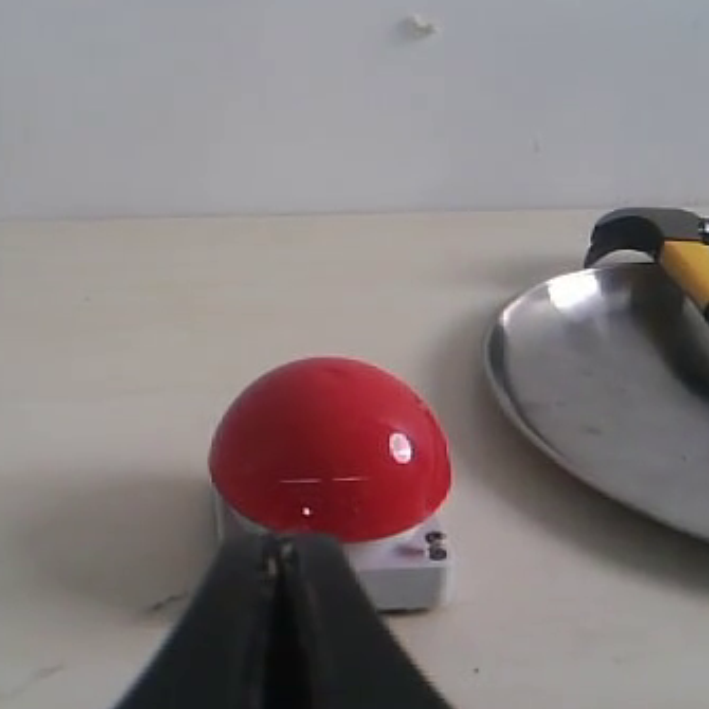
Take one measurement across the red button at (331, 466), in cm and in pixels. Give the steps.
Actual size: about 8.2 cm
Edges: (223, 416), (438, 515)
Apparent size = sqrt((438 - 223)^2 + (515 - 416)^2) = 237 px
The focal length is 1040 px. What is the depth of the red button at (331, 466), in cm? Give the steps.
Distance = focal length * actual size / apparent size = 1040 * 8.2 / 237 = 36.0 cm
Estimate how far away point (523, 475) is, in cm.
44.9
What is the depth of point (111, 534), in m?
0.41
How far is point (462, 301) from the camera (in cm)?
59.2
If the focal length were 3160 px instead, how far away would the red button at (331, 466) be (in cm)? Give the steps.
Distance = focal length * actual size / apparent size = 3160 * 8.2 / 237 = 109.3 cm
